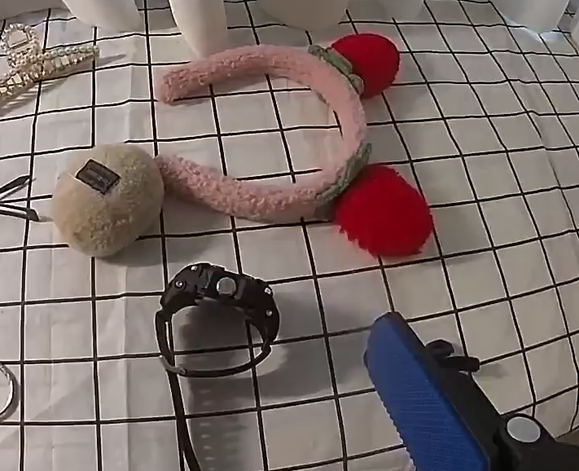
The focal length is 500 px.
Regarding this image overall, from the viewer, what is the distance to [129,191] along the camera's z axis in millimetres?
289

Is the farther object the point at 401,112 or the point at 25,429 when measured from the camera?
the point at 401,112

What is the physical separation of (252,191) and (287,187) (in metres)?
0.022

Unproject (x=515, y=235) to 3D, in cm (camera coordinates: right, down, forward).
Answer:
(17.8, 0.4, 36.4)

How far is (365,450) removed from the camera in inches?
11.13

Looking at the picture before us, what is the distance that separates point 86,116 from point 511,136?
35.9cm

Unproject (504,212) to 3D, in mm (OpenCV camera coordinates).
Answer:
(172, -14, 372)

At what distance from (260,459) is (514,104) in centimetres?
36.6

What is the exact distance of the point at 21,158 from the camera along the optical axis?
33.2 centimetres

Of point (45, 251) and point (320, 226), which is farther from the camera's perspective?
point (320, 226)

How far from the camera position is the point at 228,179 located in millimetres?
322

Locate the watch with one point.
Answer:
(218,316)

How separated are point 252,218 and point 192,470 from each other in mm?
164

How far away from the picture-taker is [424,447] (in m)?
0.090

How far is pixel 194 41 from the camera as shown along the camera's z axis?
0.385 m

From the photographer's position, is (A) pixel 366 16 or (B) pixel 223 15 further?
(A) pixel 366 16

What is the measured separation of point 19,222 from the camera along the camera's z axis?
310 millimetres

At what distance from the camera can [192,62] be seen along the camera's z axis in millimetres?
394
